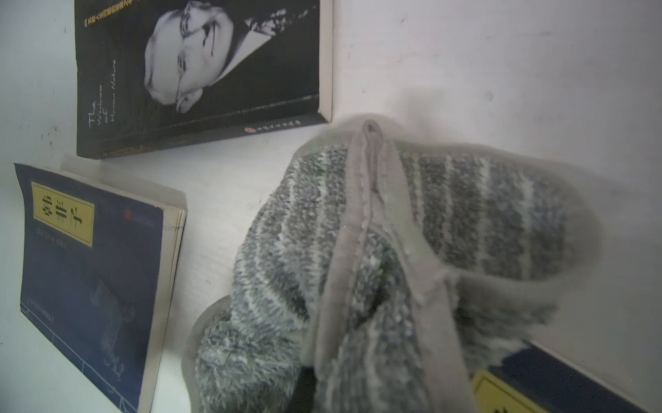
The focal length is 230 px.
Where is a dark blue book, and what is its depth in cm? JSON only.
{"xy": [102, 235], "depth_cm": 16.6}
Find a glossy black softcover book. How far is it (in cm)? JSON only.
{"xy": [194, 72], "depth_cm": 13.1}
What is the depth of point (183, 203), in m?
0.143
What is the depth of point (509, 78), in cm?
8.4
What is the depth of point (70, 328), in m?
0.178
